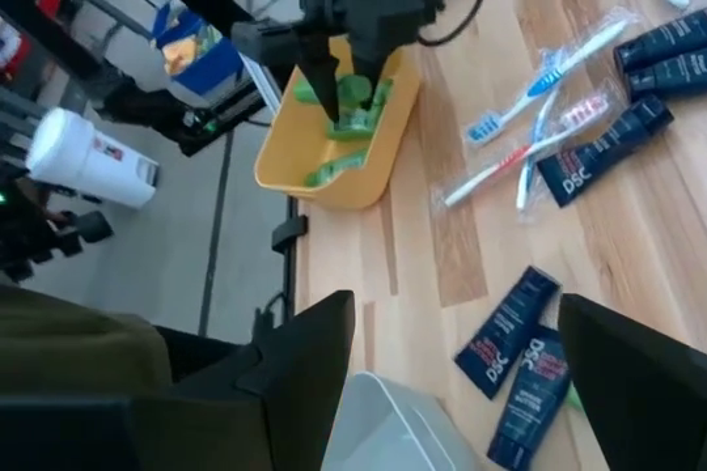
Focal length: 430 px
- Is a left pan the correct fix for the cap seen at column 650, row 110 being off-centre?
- No.
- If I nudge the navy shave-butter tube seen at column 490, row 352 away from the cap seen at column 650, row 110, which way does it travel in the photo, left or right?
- Left.
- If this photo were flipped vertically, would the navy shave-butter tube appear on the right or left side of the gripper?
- Right.
